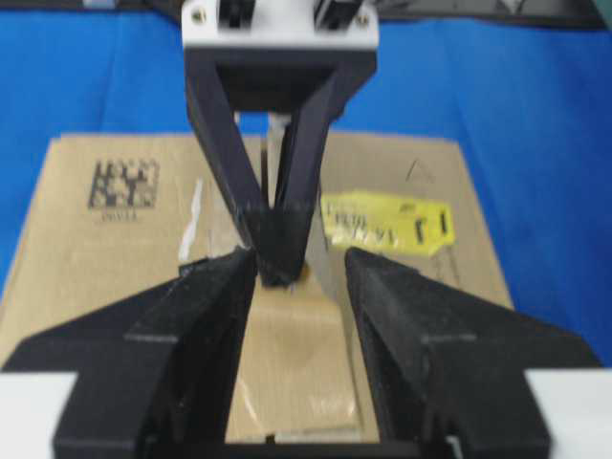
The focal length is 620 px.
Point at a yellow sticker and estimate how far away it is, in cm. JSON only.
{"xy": [382, 225], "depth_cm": 28.0}
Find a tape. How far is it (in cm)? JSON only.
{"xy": [292, 355], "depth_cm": 23.0}
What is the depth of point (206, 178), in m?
0.29
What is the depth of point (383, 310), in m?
0.12
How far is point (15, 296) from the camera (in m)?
0.24
